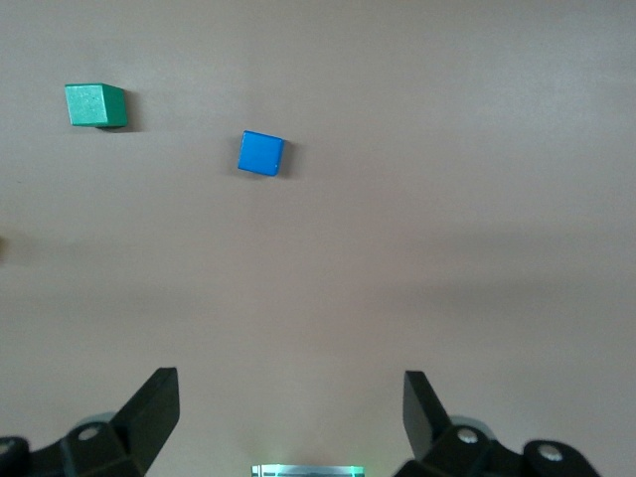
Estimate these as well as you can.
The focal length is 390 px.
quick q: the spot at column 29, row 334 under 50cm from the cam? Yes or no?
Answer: No.
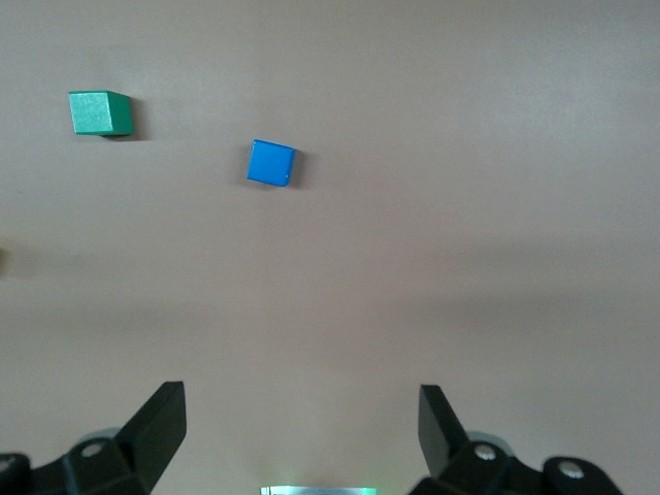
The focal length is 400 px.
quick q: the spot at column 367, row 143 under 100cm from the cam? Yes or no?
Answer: Yes.
